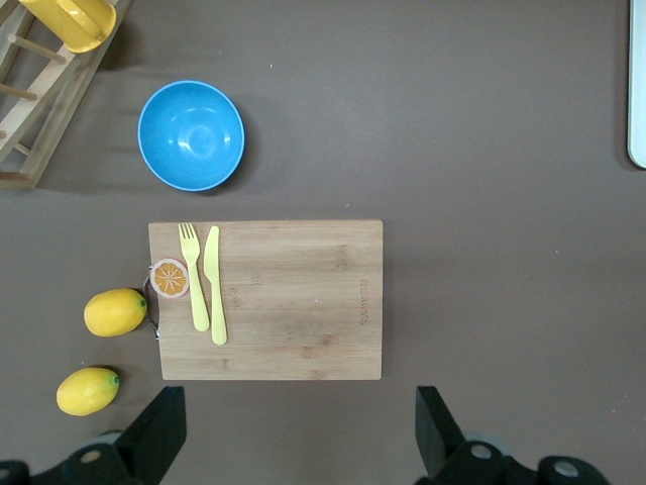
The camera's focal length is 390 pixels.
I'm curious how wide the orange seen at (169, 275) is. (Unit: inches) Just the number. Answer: 2.1
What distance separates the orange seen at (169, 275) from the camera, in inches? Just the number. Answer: 21.8
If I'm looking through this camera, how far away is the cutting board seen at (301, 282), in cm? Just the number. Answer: 55.8
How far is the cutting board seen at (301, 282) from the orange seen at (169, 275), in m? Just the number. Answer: 0.188
